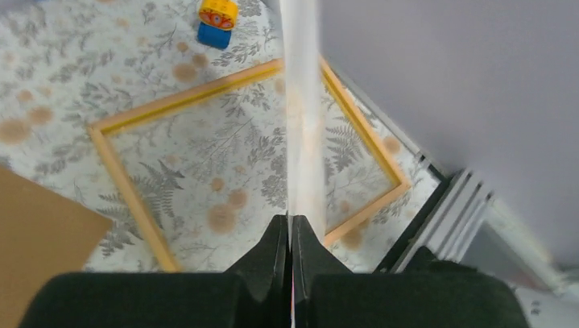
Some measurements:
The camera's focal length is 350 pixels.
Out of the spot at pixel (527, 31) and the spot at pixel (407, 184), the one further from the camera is the spot at pixel (407, 184).
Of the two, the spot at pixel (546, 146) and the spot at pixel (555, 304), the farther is the spot at pixel (546, 146).
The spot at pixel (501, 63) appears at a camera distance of 22 inches.
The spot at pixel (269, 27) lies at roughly 28 inches from the camera.
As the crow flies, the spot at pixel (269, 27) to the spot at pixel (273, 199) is 14 inches.
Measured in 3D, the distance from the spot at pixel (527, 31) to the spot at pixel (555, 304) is 15 inches.
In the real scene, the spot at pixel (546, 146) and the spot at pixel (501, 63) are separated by 7 inches, point to point.
